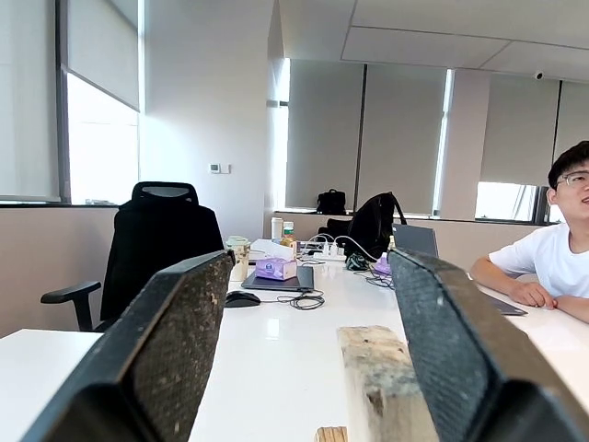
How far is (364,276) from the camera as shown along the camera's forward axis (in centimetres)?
111.1

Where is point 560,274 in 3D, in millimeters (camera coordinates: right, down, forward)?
(802, 110, 872)

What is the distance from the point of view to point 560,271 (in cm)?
87.6

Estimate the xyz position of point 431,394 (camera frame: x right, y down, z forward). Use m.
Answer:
(0.031, 0.038, 0.069)

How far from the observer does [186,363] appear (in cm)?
6.7

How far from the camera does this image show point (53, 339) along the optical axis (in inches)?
19.56

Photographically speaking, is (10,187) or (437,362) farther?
(10,187)

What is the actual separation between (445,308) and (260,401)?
1.271ft

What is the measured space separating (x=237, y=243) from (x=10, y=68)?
4.364 feet

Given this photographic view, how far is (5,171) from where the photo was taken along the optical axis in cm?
120.6

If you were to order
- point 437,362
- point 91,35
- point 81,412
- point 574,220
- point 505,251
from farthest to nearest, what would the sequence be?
point 91,35 > point 505,251 > point 574,220 > point 437,362 > point 81,412

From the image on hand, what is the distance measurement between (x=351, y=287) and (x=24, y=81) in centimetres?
172.4

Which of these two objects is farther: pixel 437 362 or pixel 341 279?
pixel 341 279

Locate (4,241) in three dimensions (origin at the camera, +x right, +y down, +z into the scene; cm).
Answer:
(-115.6, 0.7, 106.3)

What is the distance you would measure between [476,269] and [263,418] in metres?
1.09

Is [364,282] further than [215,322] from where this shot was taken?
Yes

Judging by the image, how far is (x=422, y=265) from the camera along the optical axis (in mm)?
74

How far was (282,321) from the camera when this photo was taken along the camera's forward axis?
641 millimetres

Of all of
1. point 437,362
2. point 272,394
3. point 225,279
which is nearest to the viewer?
point 437,362

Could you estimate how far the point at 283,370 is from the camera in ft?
1.48

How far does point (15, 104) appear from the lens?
1224mm

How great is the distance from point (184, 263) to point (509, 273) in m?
1.29

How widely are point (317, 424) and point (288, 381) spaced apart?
3.55 inches
